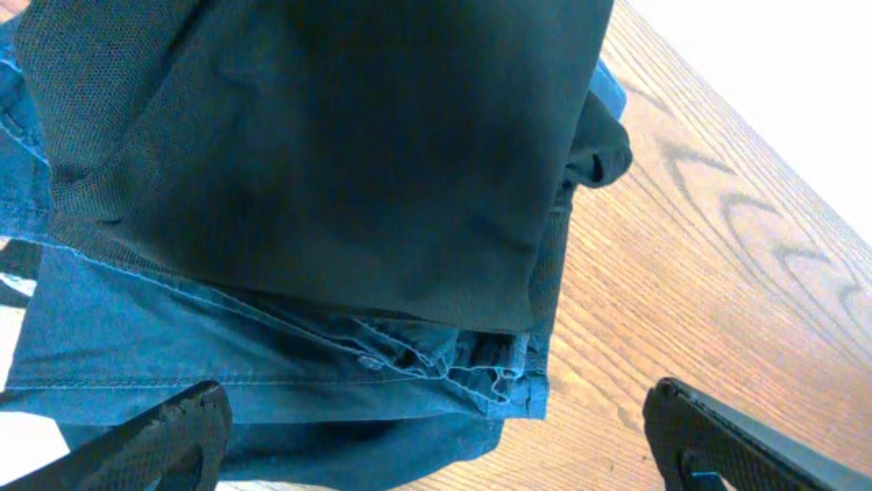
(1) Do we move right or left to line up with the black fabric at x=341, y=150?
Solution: Confirmed: left.
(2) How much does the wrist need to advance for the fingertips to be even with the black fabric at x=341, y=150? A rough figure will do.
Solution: 0.09 metres forward.
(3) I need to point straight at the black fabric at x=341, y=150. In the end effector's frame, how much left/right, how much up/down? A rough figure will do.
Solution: It's 0.04 metres left and 0.03 metres up.
